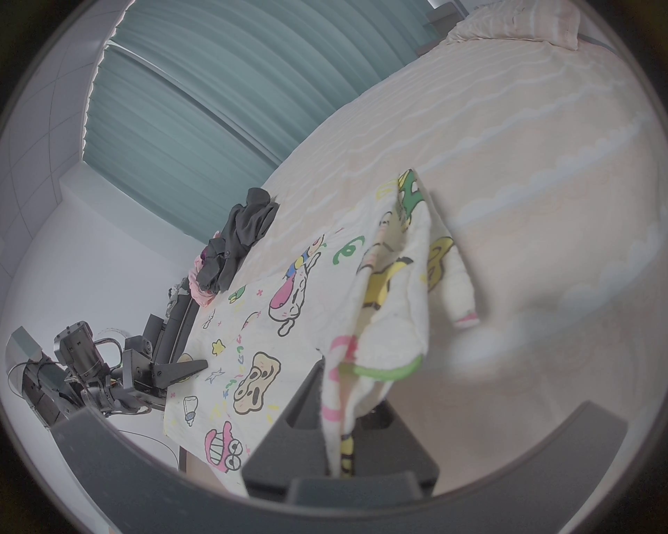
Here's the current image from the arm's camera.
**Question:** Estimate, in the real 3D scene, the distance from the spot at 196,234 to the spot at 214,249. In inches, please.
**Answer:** About 83 in.

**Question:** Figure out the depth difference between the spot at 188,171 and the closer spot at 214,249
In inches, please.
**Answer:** About 34 in.

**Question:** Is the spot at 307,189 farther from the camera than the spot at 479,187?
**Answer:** Yes.

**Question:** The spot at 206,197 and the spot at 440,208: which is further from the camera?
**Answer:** The spot at 206,197.

